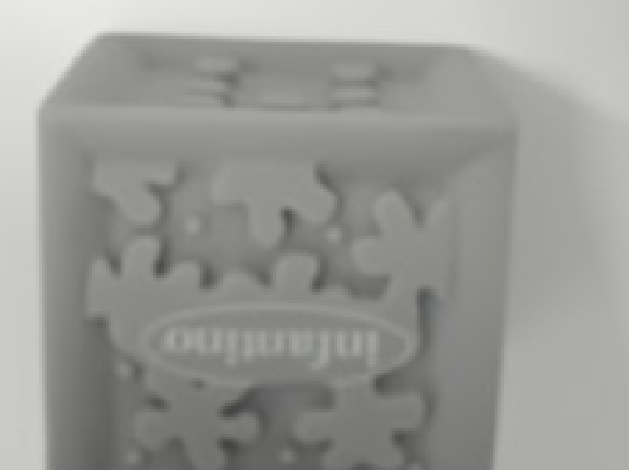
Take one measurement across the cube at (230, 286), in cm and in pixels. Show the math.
Real size ~ 5.4 cm
Opposite edges: (43, 280), (504, 295)
Size in pixels = sqrt((504 - 43)**2 + (295 - 280)**2) = 461 px
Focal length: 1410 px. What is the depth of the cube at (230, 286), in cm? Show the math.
Distance = focal length * real size / size in pixels = 1410 * 5.4 / 461 = 16.5 cm
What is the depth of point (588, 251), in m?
0.22
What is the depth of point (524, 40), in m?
0.21
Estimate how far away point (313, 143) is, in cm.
16.0
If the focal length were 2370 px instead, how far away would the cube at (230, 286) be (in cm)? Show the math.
Distance = focal length * real size / size in pixels = 2370 * 5.4 / 461 = 27.8 cm
